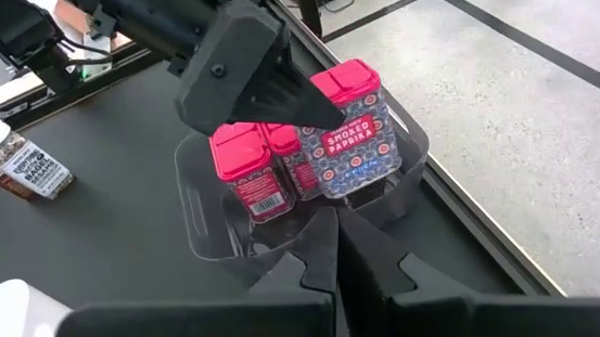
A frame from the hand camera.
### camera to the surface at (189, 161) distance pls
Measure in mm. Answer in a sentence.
The surface at (189, 161) appears at a camera distance of 314 millimeters.

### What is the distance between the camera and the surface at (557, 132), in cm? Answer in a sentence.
The camera is separated from the surface at (557, 132) by 125.2 centimeters.

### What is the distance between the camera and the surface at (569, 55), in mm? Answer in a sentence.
The distance from the camera to the surface at (569, 55) is 1456 millimeters.

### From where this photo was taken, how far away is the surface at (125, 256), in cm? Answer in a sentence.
Seen from the camera, the surface at (125, 256) lies at a depth of 37.2 centimeters.

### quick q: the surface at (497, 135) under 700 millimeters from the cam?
nope

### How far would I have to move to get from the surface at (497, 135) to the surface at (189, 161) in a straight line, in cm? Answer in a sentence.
The distance separating the surface at (497, 135) and the surface at (189, 161) is roughly 130.2 centimeters.

